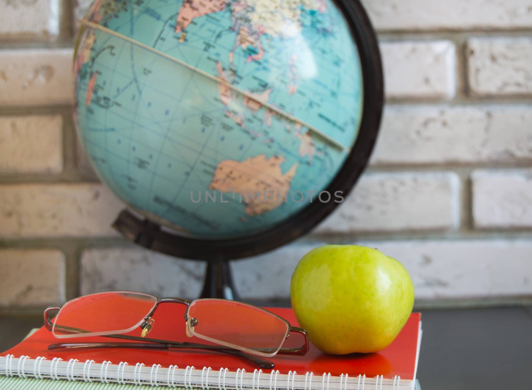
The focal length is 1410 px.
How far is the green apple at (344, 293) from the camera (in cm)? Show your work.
Endpoints: (290, 299), (414, 299)
Real size ≈ 6.5 cm
Size in pixels = 414 - 290 = 124 px
Distance = focal length · real size / size in pixels = 1410 · 6.5 / 124 = 73.9 cm
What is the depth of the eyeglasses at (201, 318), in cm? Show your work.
Endpoints: (43, 314), (308, 339)
Real size ≈ 14.3 cm
Size in pixels = √((308 - 43)² + (339 - 314)²) = 266 px
Distance = focal length · real size / size in pixels = 1410 · 14.3 / 266 = 75.8 cm
